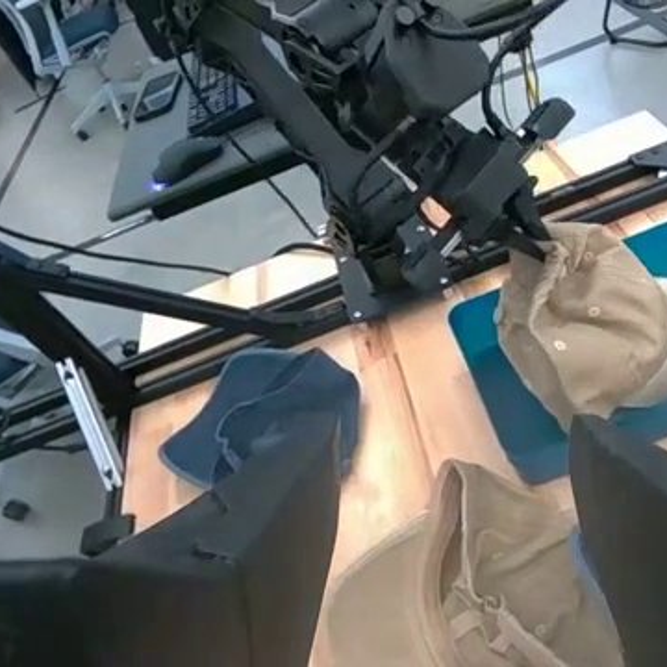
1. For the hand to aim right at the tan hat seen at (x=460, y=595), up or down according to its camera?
down
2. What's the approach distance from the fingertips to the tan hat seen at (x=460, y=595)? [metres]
0.278
